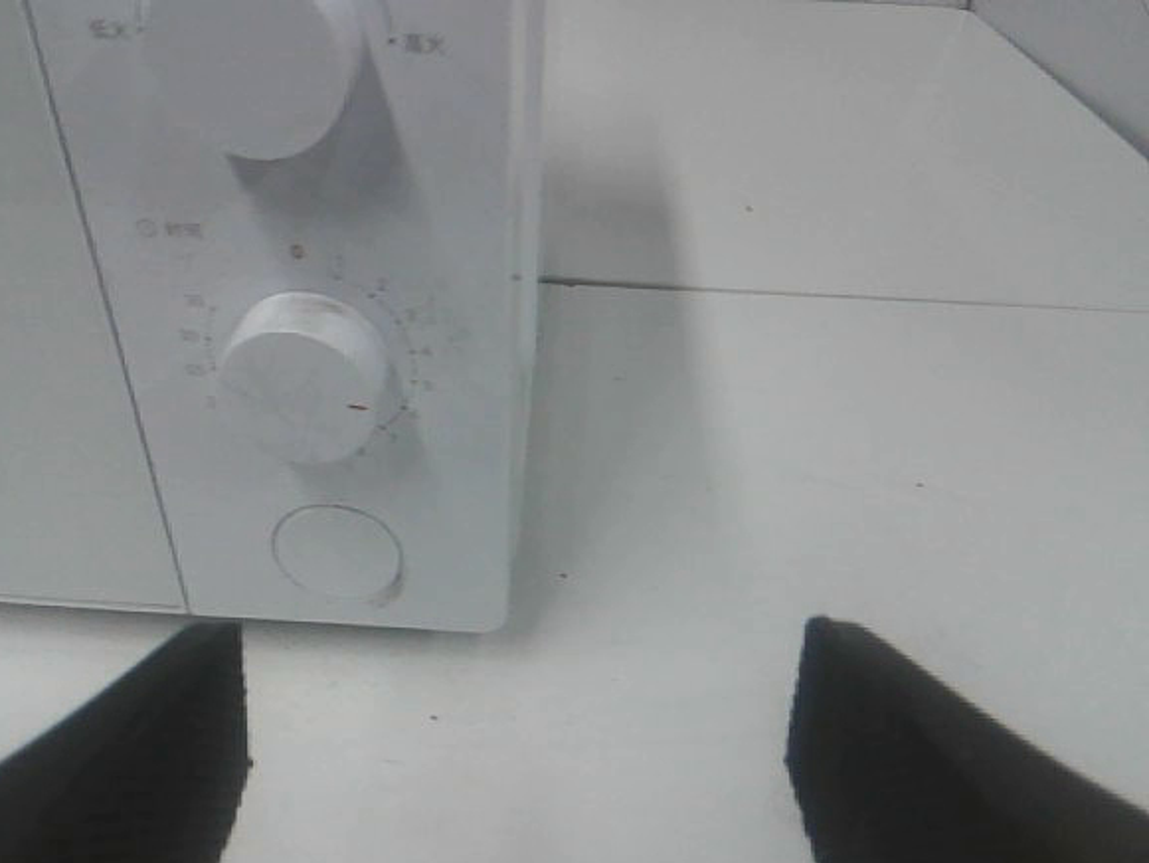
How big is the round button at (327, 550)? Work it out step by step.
Actual span ≈ 3.6 cm
Edge pixels: (273, 545), (402, 559)
Apparent span = √((402 - 273)² + (559 - 545)²) = 130 px
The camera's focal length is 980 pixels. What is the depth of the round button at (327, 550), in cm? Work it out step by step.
Depth = focal length × actual span / apparent span = 980 × 3.6 / 130 = 27.1 cm
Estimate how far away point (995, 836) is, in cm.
7.6
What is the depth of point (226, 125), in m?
0.18
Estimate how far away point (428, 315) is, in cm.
22.5
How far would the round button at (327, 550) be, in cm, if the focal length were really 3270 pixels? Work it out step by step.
Depth = focal length × actual span / apparent span = 3270 × 3.6 / 130 = 90.6 cm
